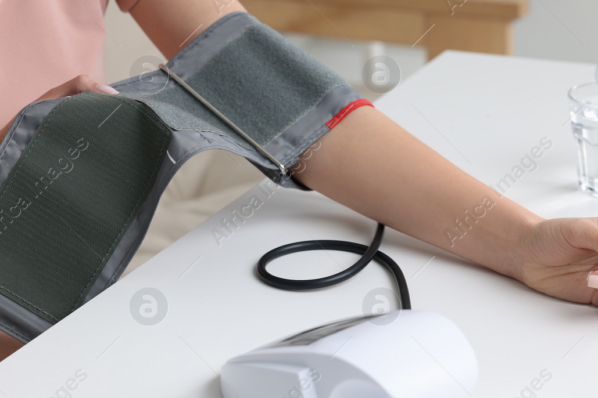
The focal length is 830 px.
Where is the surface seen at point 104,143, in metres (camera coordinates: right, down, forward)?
(-0.15, -0.04, 0.64)

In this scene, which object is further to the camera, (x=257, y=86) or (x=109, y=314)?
(x=257, y=86)

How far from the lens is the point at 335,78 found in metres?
0.75

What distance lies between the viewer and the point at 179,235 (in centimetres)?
118

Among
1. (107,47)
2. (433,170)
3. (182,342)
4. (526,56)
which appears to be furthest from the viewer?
(526,56)

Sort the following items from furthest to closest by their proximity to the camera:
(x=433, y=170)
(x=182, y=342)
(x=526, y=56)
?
(x=526, y=56) → (x=433, y=170) → (x=182, y=342)

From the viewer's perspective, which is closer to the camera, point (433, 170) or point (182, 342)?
point (182, 342)

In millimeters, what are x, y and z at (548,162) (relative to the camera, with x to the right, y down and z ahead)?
(238, -35, 801)

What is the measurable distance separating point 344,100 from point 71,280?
0.29 m

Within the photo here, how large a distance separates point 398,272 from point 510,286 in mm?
84

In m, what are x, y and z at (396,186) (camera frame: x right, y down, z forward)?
(0.08, -0.01, 0.70)

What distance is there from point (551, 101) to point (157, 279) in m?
0.51

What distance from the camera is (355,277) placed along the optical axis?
2.08 feet

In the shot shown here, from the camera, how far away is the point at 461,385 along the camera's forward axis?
47cm

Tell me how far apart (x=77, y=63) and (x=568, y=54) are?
1876mm

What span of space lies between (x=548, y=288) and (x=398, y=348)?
0.20m

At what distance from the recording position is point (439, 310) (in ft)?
1.94

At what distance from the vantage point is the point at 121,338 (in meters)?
0.57

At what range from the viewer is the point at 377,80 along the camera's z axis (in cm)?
230

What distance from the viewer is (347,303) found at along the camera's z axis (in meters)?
0.60

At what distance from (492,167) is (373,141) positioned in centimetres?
13

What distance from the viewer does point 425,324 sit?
483 millimetres

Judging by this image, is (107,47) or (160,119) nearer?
(160,119)
